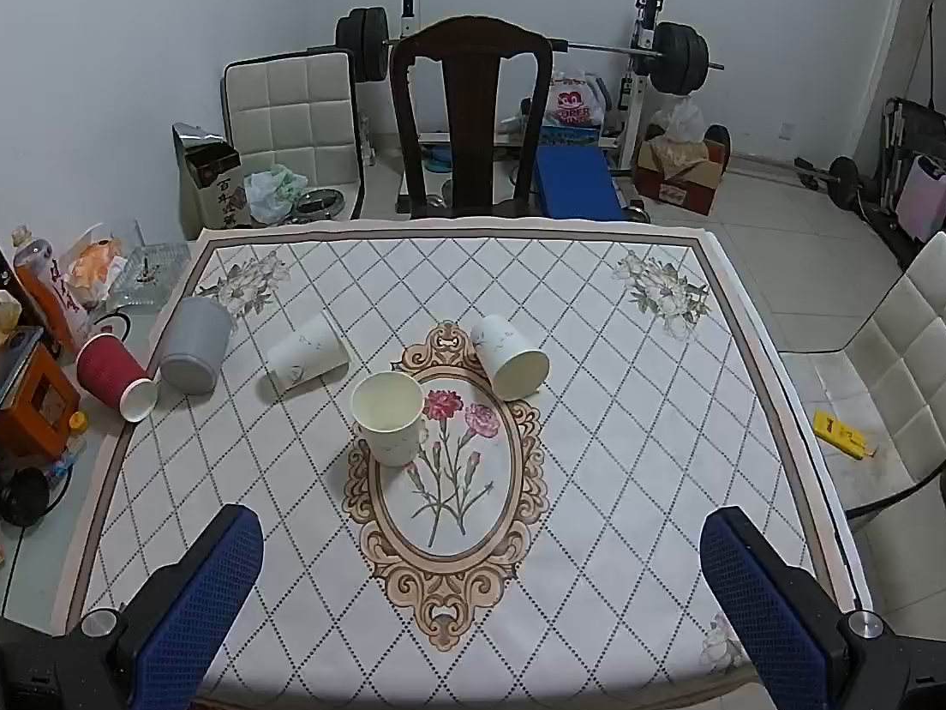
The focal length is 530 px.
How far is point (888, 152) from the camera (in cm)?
220.7
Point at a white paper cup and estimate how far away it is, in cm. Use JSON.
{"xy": [307, 353], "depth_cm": 60.0}
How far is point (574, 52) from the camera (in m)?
2.17
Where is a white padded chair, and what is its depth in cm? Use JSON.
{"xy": [931, 360], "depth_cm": 82.8}
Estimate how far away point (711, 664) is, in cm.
41.9
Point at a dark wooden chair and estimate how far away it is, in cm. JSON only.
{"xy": [470, 116], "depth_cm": 130.8}
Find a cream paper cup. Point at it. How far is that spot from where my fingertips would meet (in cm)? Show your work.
Where the fingertips would meet: pixel (484, 504), depth ≈ 12.9 cm
Cream paper cup: pixel (388, 418), depth ≈ 51.6 cm
Ahead = object depth − fingertip depth = 51.6 − 12.9 = 38.7 cm
Right of the fingertips ≈ -9.1 cm
Down from the fingertips ≈ 2.2 cm
Straight-line distance = √(ahead² + right² + down²) = √(38.7² + (-9.1)² + 2.2²) = 39.8 cm
